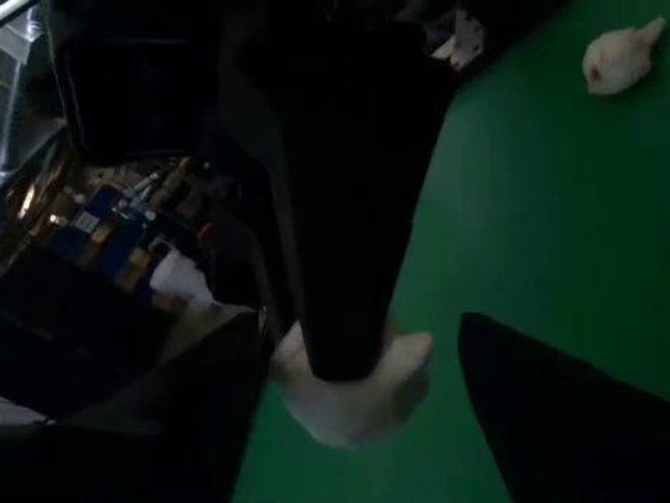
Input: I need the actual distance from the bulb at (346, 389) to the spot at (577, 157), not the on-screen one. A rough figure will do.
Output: Straight line: 32 cm.
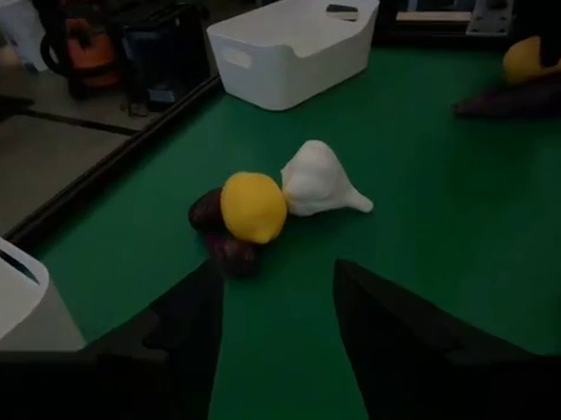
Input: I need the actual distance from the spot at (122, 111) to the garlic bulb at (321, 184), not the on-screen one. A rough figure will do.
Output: Straight line: 243 cm.
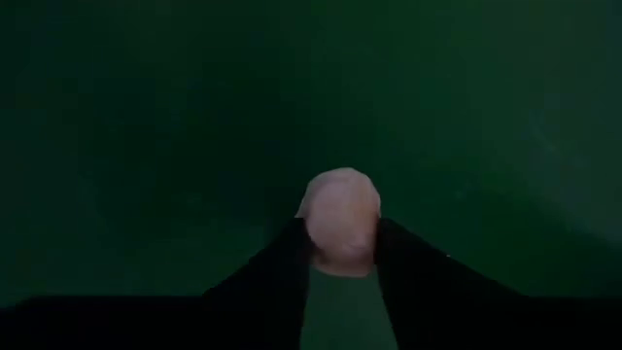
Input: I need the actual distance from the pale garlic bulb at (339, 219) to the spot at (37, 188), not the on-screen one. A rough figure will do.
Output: Straight line: 9 cm.
